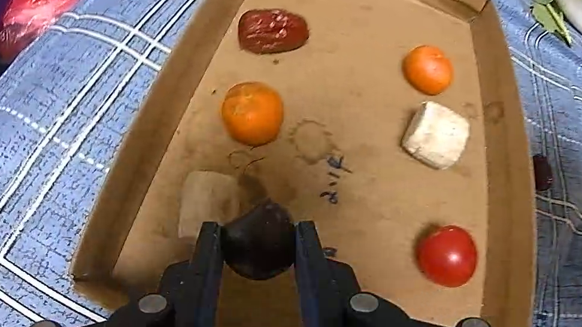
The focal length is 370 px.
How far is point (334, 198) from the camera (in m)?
0.18
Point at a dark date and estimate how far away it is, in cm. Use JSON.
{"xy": [258, 239], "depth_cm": 11.2}
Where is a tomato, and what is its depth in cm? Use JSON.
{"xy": [446, 254], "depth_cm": 15.1}
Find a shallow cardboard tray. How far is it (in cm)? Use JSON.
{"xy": [506, 117], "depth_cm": 20.7}
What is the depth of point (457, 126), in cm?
18.3
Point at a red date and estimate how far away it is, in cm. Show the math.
Location: (273, 32)
Edges: (237, 32), (309, 32)
Apparent size = 309 − 237 = 72 px
Physical size ≈ 4.6 cm
Distance = focal length × physical size ÷ apparent size = 370 × 4.6 ÷ 72 = 23.6 cm
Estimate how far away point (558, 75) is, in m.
0.28
